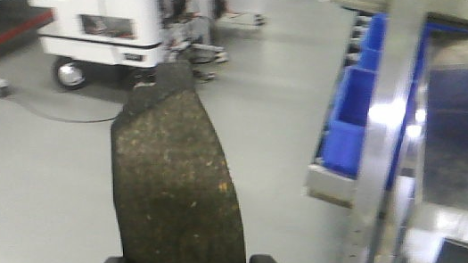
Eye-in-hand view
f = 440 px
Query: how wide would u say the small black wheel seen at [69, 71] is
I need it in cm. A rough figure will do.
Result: ~17 cm
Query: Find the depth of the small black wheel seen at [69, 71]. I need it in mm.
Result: ~2345 mm
